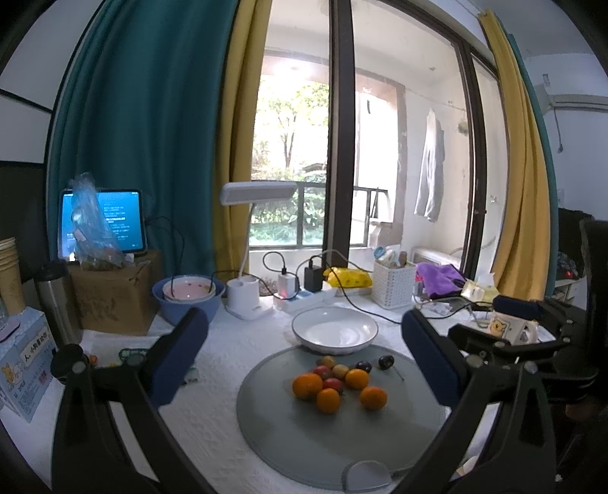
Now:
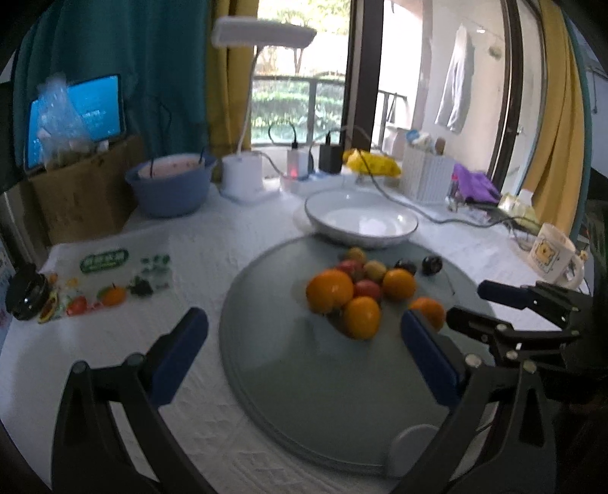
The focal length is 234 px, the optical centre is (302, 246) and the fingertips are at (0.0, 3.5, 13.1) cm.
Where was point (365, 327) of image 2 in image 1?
[329, 407]
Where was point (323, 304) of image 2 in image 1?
[302, 394]
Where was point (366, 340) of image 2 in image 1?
[332, 414]
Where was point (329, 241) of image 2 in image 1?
[310, 351]
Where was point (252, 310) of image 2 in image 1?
[257, 398]
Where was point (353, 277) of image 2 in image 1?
[323, 376]
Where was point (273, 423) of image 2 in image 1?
[271, 459]
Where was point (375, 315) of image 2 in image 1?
[336, 399]
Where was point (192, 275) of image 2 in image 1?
[213, 374]
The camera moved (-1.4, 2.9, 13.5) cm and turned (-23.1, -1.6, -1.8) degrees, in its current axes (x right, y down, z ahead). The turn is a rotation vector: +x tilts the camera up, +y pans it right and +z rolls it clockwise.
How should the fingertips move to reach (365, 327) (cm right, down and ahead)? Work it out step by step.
In image 1: (329, 407)
Lens distortion: large, but it mostly cancels out here
With the camera's turn undone = (329, 407) rotated by (23.1, 1.6, 1.8) degrees = (328, 294)
Disparity in x = 328 - 365 = -37 px
Pixels from centre = 328 - 302 = 26 px
Depth = (focal length × move right - pixels from centre × move ahead) / disparity = (234 × (-1.4) - 26 × 13.5) / (-37) = (-327.6 - 351) / (-37) = -678.6 / (-37) = 18.3 cm
Right of the camera ≈ 5.4 cm
Down from the camera ≈ 6.9 cm
From the fingertips = (right, down, depth) - fingertips = (5.4, 6.9, 18.3) - (0.0, 3.5, 13.1) = (5.4, 3.4, 5.2) cm
Between the fingers? no
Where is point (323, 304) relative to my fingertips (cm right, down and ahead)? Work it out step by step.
In image 1: (302, 394)
Lens distortion: too large to triangulate
Estimated depth ≈ 19.6 cm
Right of the camera = (x - centre x) × depth / focal length = (323 - 302) × 19.6 / 234 = 1.8 cm
Down from the camera = (y - centre y) × depth / focal length = (304 - 246) × 19.6 / 234 = 4.9 cm
From the fingertips = (right, down, depth) - fingertips = (1.8, 4.9, 19.6) - (0.0, 3.5, 13.1) = (1.8, 1.4, 6.5) cm
Between the fingers? no
